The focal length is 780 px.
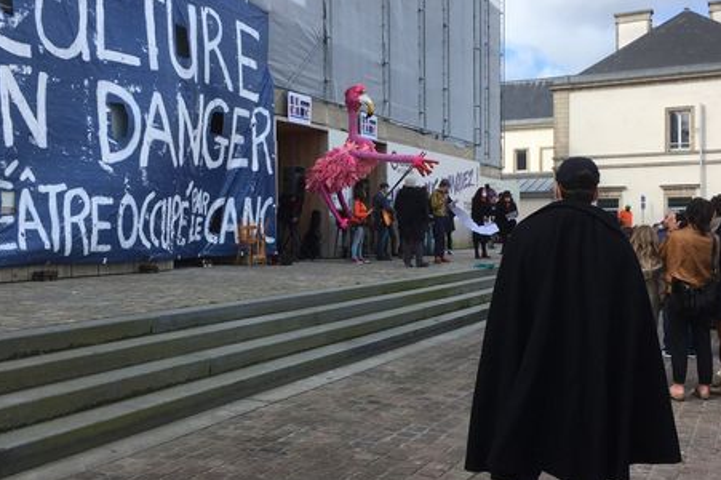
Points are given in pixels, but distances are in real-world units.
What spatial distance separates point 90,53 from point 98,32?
359mm

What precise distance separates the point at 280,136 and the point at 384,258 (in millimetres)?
3774

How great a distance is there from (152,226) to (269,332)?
4939 millimetres

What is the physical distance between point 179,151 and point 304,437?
809 centimetres

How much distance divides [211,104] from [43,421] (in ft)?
29.7

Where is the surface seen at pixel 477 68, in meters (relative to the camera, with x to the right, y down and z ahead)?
(4.20, -6.18, 28.01)

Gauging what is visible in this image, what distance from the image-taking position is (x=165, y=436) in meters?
5.45

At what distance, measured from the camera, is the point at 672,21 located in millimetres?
50407

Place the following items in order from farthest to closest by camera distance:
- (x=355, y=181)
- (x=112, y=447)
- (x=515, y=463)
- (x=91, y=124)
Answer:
(x=355, y=181), (x=91, y=124), (x=112, y=447), (x=515, y=463)

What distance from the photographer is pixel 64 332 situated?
19.4ft

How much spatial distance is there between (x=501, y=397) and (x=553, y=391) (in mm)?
205

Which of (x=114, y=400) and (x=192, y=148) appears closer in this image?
(x=114, y=400)

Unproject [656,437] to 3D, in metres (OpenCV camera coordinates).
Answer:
(1.16, 0.77, 3.06)

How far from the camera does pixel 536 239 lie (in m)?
3.13

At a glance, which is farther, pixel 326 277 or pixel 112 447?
pixel 326 277

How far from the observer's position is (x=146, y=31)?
11952mm

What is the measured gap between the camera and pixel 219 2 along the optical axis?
13.7 metres

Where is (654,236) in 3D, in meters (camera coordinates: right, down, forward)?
(2.88, -0.04, 7.63)

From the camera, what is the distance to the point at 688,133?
4558 cm

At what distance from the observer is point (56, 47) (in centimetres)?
1032

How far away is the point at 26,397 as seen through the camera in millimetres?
5093

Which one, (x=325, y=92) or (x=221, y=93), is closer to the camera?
(x=221, y=93)

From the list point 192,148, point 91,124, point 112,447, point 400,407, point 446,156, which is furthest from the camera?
point 446,156
